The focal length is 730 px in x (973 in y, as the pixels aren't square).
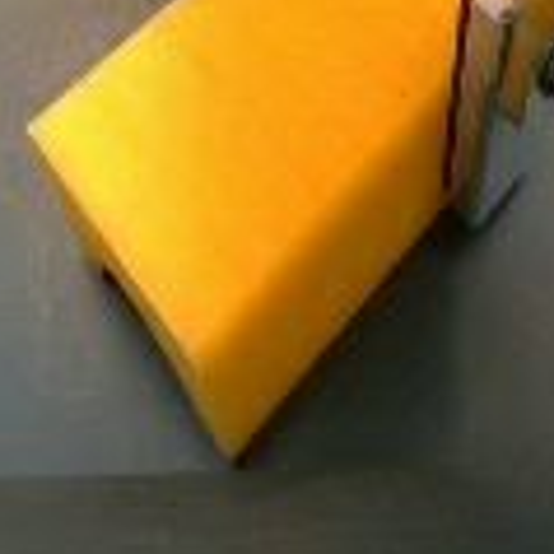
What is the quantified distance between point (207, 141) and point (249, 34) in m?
0.018

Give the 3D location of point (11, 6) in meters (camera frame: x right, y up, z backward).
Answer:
(-0.063, 0.049, -0.178)

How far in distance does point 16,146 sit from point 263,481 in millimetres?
83

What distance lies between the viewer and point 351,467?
4.79 inches

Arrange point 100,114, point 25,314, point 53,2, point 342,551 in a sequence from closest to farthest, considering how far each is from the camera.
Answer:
1. point 342,551
2. point 100,114
3. point 25,314
4. point 53,2

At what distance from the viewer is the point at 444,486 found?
10.5cm

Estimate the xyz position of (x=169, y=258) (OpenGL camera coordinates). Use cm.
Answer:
(-1.5, 0.2, -10.6)

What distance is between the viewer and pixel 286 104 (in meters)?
0.115

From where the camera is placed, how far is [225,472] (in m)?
0.124

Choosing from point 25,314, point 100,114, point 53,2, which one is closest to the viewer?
point 100,114

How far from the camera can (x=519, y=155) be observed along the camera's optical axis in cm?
12.7

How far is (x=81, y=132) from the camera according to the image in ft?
0.384

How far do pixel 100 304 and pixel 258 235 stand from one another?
47mm

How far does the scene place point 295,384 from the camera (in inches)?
5.00

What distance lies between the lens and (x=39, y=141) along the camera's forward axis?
0.118m

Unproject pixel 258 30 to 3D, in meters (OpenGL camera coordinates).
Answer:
(-0.003, 0.031, -0.122)

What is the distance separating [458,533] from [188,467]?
0.050 meters

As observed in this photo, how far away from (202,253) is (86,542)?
0.107ft

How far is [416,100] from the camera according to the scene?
0.369 feet

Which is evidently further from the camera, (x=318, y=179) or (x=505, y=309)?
(x=505, y=309)

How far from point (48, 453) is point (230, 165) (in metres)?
0.051

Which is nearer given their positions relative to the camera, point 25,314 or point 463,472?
point 463,472

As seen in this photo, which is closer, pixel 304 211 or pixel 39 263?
pixel 304 211
